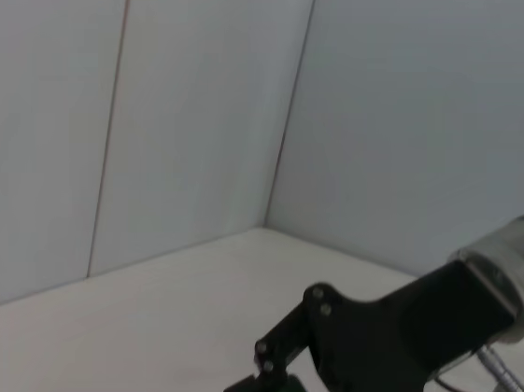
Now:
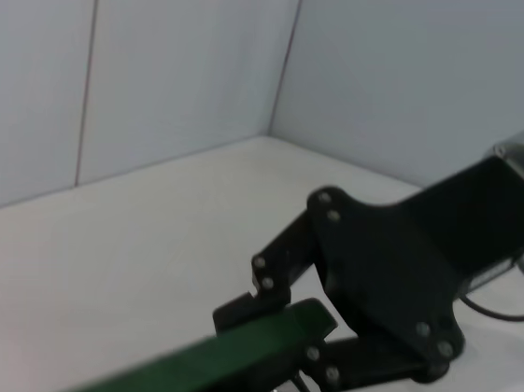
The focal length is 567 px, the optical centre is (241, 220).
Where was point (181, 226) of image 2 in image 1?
[181, 311]
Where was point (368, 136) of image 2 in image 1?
[355, 227]
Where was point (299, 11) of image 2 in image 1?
[289, 119]
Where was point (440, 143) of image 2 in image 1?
[420, 233]
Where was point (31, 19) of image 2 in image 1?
[57, 139]
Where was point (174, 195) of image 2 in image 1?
[175, 283]
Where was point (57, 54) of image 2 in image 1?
[77, 166]
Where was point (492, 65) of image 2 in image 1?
[462, 165]
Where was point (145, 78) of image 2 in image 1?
[151, 182]
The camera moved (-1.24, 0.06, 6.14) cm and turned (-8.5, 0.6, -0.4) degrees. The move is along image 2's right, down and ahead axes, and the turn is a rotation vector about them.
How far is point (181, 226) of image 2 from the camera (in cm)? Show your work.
Match in image 1: (181, 311)
Lens distortion: small
Without the rotation = (181, 311) rotated by (8.5, -0.6, 0.4) degrees = (175, 226)
Parallax in x = 175 - 181 = -6 px, too small to triangulate
Estimated depth ≈ 47.3 cm
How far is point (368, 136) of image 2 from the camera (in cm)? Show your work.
Match in image 1: (355, 227)
Lens distortion: small
Without the rotation = (355, 227) rotated by (8.5, -0.6, 0.4) degrees = (350, 143)
Parallax in x = 350 - 368 = -18 px
Pixels from centre = 350 - 241 = 109 px
Depth = (focal length * move right - pixels from centre * move ahead) / parallax = (567 * (-1.24) - 109 * 6.14) / (-18) = (-703.08 - 669.26) / (-18) = -1372.34 / (-18) = 76.2 cm
